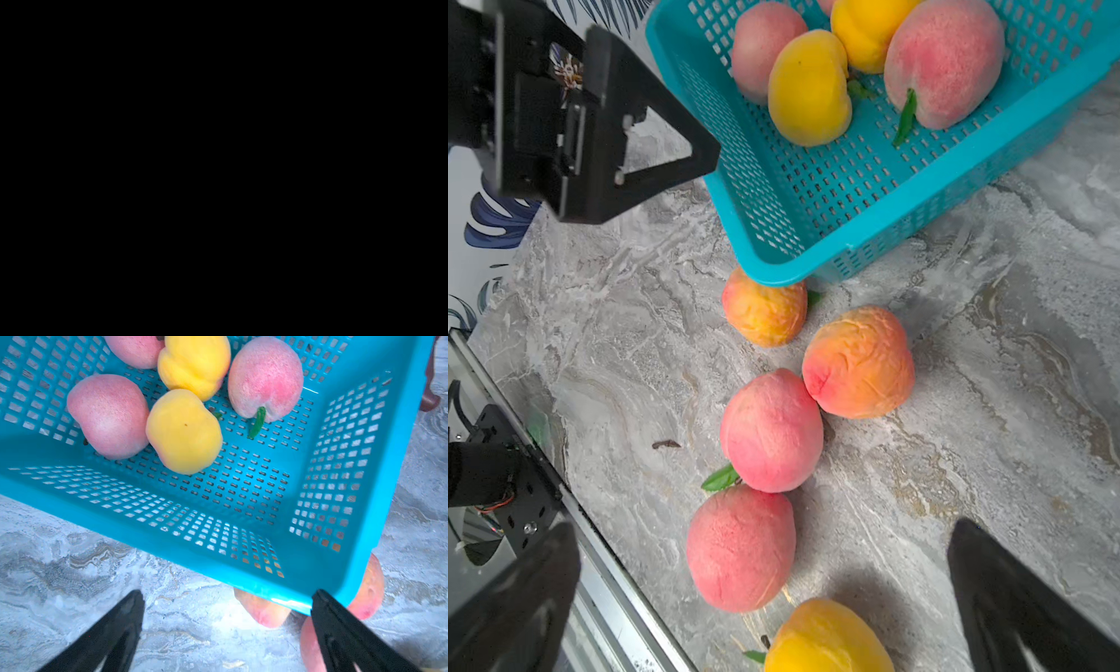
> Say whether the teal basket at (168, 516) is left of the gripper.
yes
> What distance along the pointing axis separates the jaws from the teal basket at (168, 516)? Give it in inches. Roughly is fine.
4 inches
